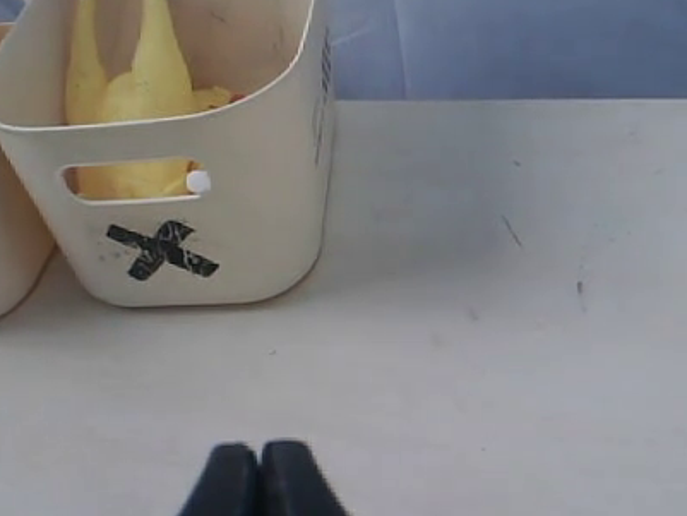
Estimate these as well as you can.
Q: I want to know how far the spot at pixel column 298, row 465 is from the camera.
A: 4.2 in
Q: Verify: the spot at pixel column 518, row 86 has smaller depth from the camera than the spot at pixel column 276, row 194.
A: nope
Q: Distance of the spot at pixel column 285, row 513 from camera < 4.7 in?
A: yep
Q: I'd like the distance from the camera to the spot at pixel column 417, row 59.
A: 29.3 in
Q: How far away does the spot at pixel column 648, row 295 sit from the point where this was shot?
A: 18.1 in
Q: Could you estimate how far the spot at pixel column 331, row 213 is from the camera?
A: 21.5 in
